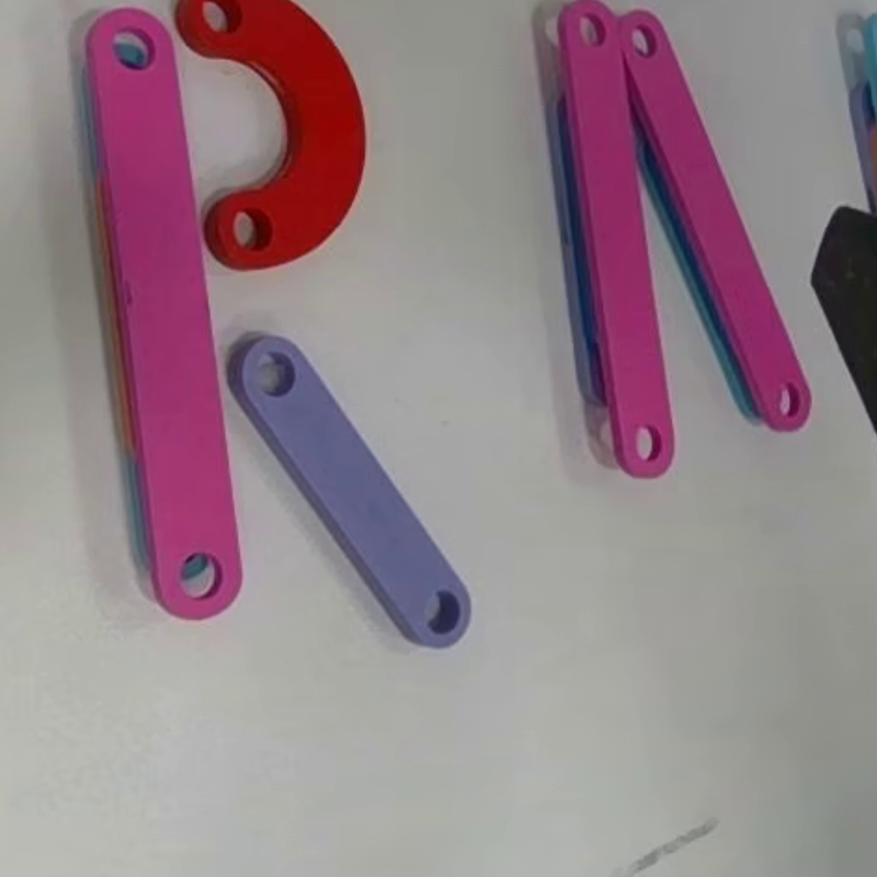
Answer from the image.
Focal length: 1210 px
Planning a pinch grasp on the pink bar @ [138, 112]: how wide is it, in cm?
It measures about 2.1cm.
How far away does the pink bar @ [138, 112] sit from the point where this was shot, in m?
Roughly 0.260m from the viewpoint.
